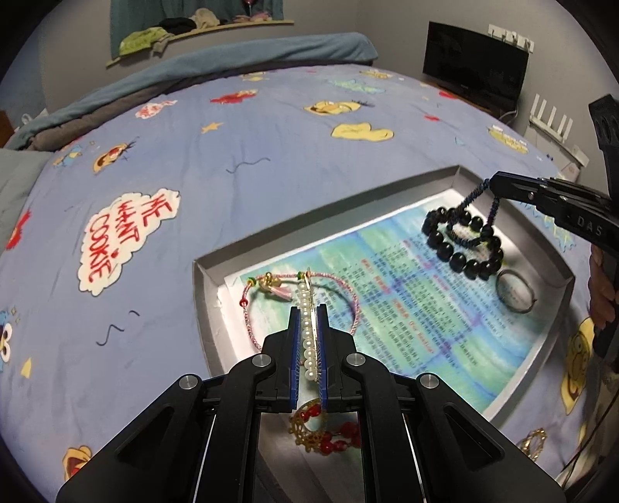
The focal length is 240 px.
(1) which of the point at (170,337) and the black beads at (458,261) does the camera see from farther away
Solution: the black beads at (458,261)
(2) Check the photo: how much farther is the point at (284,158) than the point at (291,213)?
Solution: 6.2 centimeters
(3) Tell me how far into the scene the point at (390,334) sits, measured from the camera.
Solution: 14.9 centimeters
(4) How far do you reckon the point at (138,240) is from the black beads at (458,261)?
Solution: 30.8 centimeters
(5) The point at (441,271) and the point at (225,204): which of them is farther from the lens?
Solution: the point at (225,204)
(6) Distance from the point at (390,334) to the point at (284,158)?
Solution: 24.0 centimeters
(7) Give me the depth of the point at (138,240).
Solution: 20.4 centimeters
